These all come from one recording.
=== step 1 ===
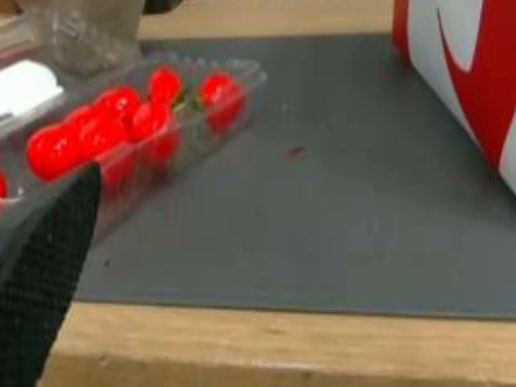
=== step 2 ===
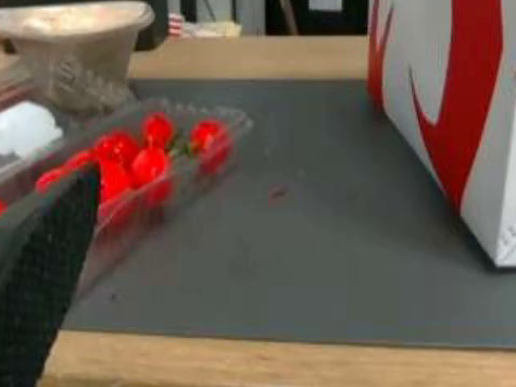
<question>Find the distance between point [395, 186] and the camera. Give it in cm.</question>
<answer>36.3 centimetres</answer>
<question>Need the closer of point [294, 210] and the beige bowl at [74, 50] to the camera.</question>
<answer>point [294, 210]</answer>
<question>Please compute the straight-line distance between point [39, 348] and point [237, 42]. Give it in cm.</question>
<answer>74.0 centimetres</answer>
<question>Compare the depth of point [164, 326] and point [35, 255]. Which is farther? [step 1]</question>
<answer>point [164, 326]</answer>
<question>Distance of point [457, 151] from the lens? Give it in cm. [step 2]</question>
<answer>30.2 centimetres</answer>
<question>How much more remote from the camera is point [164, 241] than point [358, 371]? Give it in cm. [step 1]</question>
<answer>7.7 centimetres</answer>
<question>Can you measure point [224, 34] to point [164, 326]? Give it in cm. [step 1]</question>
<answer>43.7 centimetres</answer>
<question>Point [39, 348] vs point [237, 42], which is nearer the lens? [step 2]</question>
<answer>point [39, 348]</answer>
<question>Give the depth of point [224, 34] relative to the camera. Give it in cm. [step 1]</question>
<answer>60.9 centimetres</answer>
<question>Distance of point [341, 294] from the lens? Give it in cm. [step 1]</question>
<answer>21.4 centimetres</answer>
